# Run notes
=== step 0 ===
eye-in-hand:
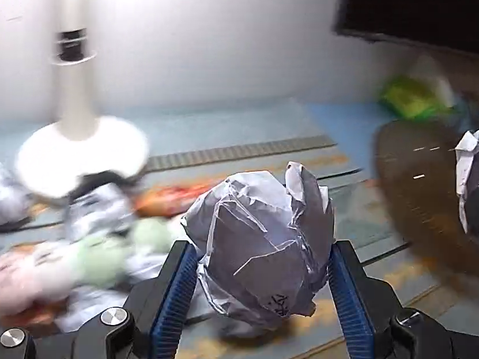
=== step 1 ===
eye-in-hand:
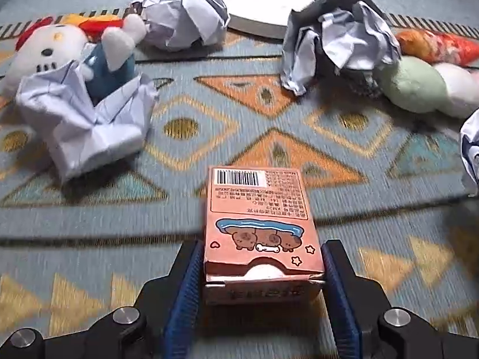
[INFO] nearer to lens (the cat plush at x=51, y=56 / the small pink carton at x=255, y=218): the small pink carton
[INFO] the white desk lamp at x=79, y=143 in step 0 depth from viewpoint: 14.8 in
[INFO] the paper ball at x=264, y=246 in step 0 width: 1.8 in
